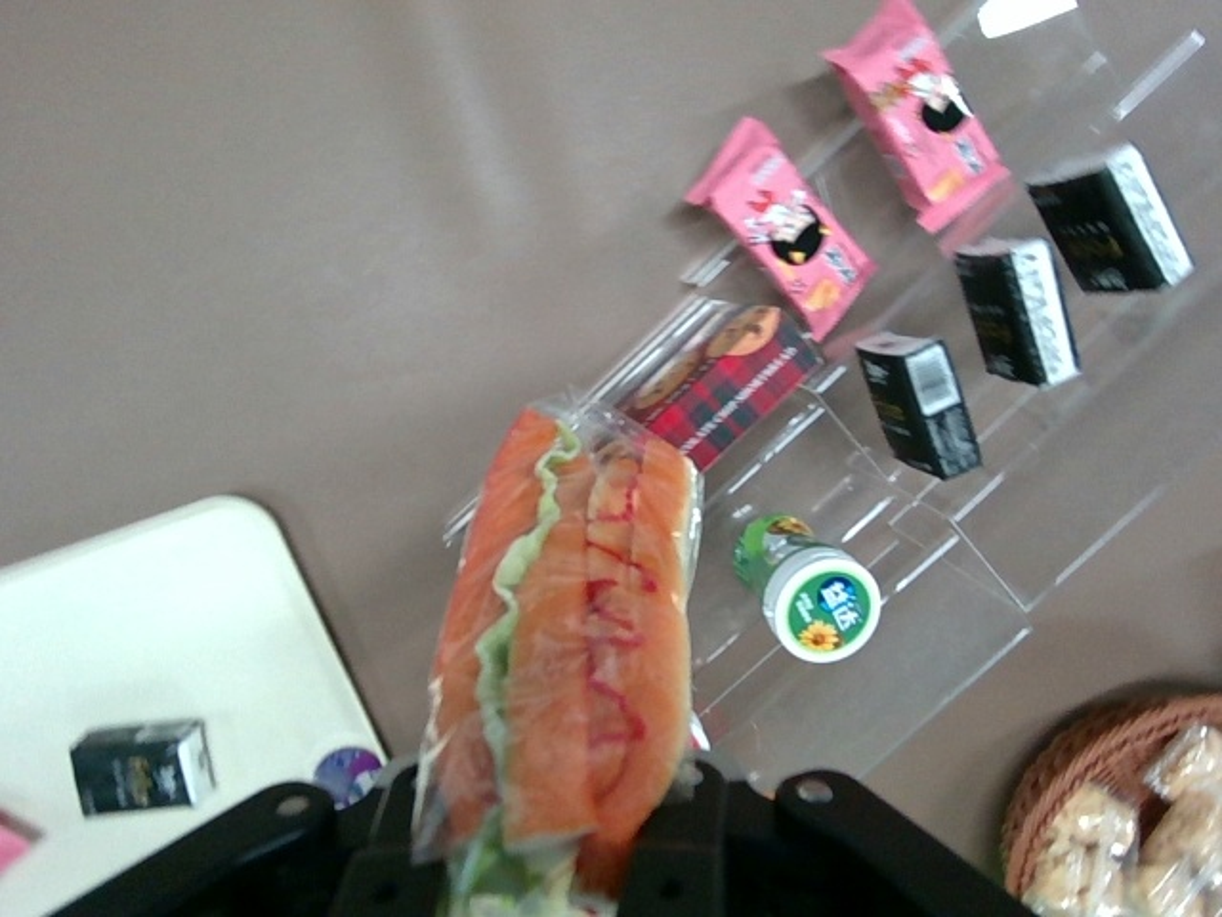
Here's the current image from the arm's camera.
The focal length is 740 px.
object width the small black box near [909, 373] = 5 cm.
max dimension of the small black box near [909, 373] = 8 cm.
